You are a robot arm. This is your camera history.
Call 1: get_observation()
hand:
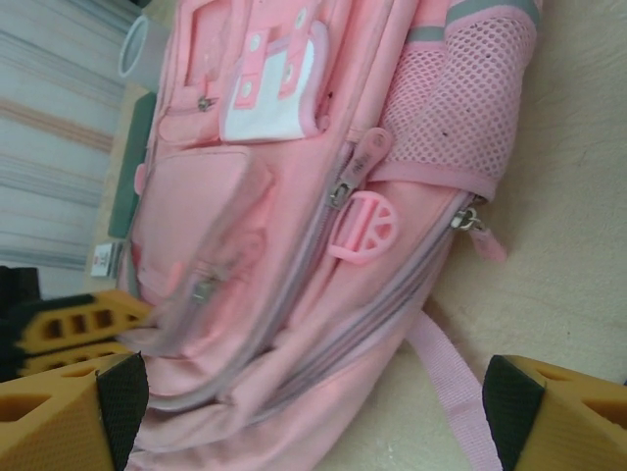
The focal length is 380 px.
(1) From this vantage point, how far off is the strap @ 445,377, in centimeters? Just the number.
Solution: 19.2
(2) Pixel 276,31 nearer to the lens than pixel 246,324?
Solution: no
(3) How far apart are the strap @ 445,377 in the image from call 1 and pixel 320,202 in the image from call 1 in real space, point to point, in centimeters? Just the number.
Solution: 11.0
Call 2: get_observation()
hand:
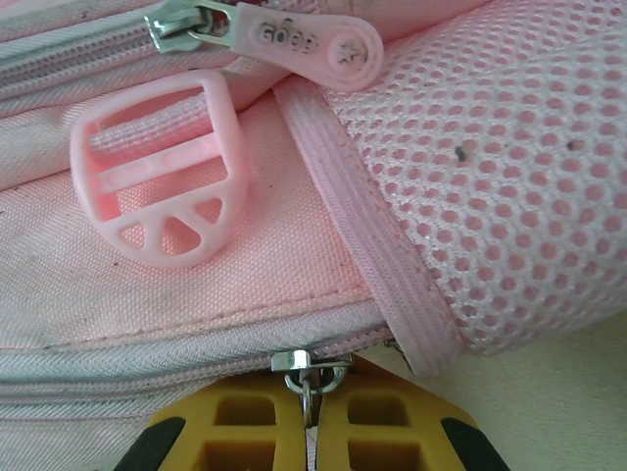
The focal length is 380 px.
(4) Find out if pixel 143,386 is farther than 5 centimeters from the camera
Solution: yes
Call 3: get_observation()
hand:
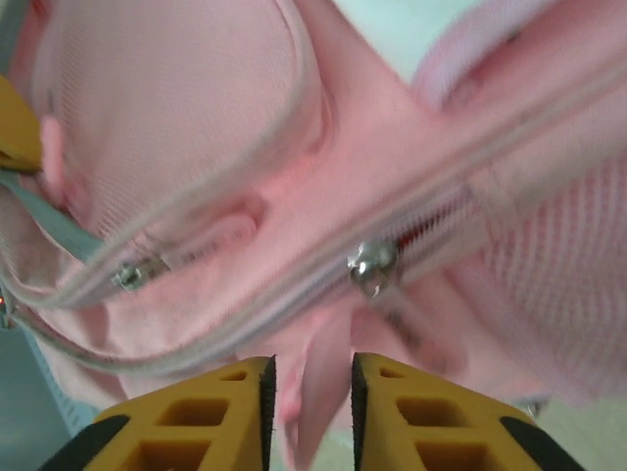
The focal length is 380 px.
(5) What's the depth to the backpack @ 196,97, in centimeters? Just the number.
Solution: 14.1
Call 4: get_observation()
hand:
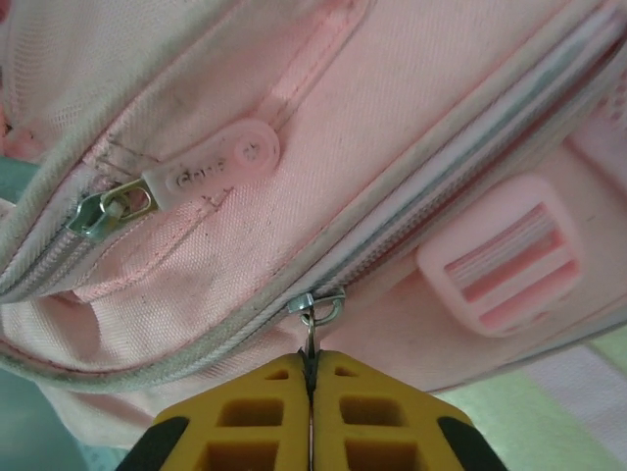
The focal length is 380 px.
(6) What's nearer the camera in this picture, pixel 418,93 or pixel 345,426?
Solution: pixel 345,426
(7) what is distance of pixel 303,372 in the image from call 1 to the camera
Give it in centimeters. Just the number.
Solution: 17.1
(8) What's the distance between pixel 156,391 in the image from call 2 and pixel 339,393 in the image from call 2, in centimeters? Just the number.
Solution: 3.7
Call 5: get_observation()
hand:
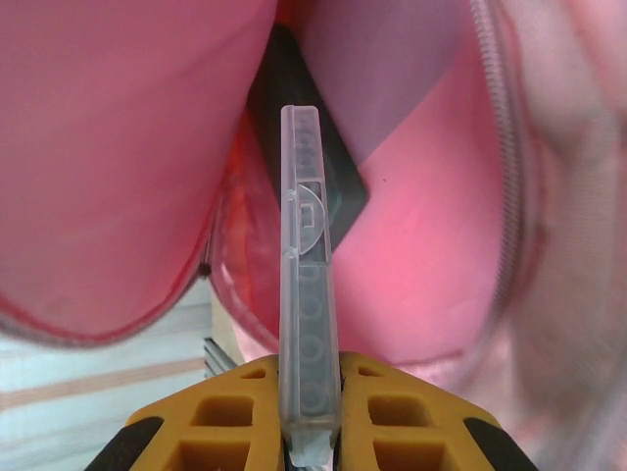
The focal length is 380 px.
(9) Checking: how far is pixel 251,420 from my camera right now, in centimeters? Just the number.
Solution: 6.7
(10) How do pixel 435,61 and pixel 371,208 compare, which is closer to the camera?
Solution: pixel 435,61
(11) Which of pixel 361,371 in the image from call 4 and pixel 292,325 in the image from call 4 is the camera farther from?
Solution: pixel 292,325 in the image from call 4
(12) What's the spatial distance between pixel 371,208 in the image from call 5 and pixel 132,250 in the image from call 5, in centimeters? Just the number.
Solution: 13.5
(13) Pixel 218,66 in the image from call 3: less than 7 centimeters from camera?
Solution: no
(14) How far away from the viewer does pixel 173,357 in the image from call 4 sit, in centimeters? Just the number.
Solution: 9.9
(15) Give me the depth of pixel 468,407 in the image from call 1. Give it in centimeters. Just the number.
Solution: 18.3
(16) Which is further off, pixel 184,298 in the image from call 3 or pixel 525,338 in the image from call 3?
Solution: pixel 184,298 in the image from call 3
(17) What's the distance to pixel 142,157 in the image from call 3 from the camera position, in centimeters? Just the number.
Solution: 14.4
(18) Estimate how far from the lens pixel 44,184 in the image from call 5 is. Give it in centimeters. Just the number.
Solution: 15.1
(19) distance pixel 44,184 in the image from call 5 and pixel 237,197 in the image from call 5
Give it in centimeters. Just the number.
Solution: 15.9
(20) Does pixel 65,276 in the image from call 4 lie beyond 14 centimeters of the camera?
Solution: no
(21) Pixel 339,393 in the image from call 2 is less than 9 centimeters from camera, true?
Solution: yes
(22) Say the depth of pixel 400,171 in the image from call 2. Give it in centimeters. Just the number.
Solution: 7.8
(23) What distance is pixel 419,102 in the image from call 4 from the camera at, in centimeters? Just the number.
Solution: 8.3
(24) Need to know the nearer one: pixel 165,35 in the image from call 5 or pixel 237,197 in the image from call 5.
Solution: pixel 165,35 in the image from call 5
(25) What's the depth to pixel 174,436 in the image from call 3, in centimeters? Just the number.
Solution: 5.9
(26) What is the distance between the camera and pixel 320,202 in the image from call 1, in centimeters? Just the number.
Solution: 16.8
